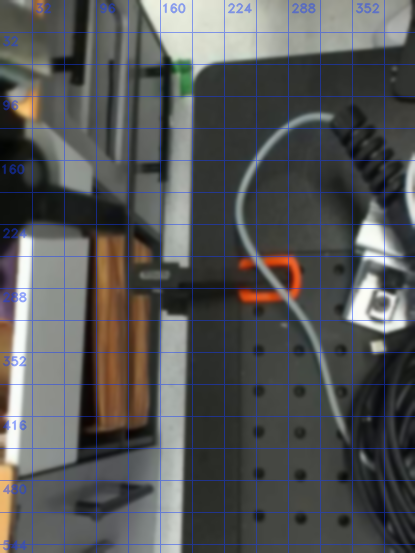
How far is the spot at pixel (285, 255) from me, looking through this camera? 44.4 cm
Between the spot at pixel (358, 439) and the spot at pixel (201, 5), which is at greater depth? The spot at pixel (201, 5)
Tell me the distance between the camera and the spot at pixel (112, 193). 92.6 cm
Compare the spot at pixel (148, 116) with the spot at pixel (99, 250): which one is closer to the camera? The spot at pixel (99, 250)
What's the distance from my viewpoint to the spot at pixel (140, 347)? 103.0 cm
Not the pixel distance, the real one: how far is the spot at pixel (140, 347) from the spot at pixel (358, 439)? 65.7 cm
